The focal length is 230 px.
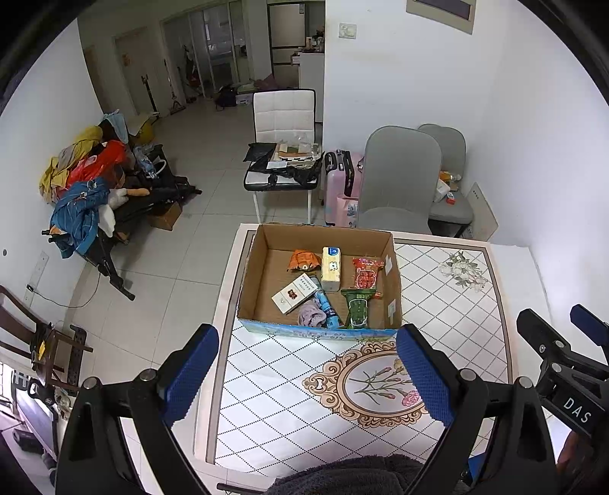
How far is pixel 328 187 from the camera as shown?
1.311 m

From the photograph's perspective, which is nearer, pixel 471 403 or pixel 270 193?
pixel 471 403

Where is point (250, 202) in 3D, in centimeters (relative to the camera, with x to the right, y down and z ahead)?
(-45.4, -45.9, 183.4)

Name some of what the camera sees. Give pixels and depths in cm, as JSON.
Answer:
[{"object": "red snack bag", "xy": [365, 272], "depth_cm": 59.0}, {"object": "green snack bag", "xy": [357, 310], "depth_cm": 51.3}, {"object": "yellow tissue pack", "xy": [331, 269], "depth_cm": 56.4}, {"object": "patterned table", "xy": [457, 305], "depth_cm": 56.9}, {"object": "pink suitcase", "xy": [341, 183], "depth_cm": 127.8}, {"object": "orange pouch", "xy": [303, 260], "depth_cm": 59.7}]

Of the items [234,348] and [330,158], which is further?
[330,158]

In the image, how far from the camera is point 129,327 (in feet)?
4.085

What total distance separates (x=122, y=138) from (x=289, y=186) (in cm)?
183.4

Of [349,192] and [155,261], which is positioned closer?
[349,192]

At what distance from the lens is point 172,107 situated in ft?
10.942

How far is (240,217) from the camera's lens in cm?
174.9

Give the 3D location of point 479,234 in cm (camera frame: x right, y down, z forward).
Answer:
(104.5, -14.6, 112.1)

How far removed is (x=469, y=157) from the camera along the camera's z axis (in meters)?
1.173

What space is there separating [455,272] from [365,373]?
1.382 ft

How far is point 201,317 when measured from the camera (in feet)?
4.314

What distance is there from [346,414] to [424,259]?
0.495m

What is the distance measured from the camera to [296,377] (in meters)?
0.489

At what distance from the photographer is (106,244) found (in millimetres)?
1177

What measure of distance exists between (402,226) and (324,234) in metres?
0.681
